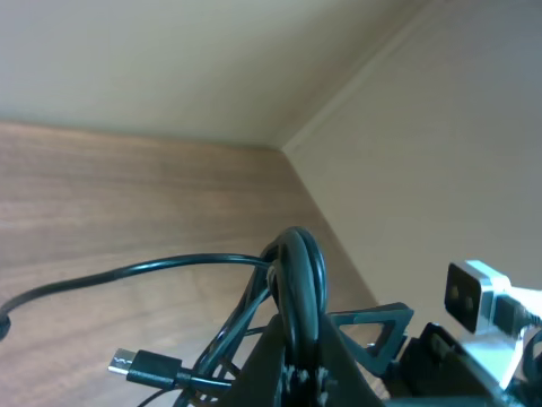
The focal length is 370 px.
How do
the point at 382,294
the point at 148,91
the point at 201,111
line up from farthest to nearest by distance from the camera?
the point at 382,294, the point at 201,111, the point at 148,91

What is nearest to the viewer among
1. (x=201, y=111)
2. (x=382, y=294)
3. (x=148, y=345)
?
(x=148, y=345)

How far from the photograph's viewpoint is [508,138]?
0.719 meters

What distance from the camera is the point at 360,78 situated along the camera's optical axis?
0.929 m

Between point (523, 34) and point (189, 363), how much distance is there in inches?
34.13

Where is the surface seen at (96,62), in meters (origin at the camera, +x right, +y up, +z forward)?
(-0.258, 0.209, 0.566)

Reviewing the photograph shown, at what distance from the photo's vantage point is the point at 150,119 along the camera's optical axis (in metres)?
0.719

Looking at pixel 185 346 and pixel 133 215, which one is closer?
pixel 185 346

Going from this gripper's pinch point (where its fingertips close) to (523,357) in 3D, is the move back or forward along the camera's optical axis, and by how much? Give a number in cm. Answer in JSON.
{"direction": "forward", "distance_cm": 16.6}

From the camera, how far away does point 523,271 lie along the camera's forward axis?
70.1 cm

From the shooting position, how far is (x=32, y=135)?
57.7 cm

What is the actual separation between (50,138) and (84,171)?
0.070 meters

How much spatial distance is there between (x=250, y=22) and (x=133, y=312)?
1.637 feet

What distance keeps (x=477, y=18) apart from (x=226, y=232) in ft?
2.316

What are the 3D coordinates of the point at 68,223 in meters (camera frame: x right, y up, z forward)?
(-0.277, -0.027, 0.527)

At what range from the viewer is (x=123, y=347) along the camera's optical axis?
0.471m

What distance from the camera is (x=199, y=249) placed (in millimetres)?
648

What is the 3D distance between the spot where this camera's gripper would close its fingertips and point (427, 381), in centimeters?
22.6

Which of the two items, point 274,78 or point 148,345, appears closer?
point 148,345

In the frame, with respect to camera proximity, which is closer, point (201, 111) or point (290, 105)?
point (201, 111)

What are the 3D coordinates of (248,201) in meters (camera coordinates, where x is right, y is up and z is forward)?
(-0.047, 0.004, 0.824)

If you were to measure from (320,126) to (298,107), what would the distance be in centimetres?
9.9

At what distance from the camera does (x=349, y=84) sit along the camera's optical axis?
94.0 cm

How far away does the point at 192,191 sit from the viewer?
72.6 centimetres

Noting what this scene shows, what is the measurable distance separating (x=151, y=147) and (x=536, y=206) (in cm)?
77.3

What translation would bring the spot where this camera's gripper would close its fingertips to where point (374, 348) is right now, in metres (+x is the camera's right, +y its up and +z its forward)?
(0.082, -0.092, 0.214)

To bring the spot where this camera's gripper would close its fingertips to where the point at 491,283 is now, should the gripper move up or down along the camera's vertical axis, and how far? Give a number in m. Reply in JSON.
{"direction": "down", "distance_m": 0.020}
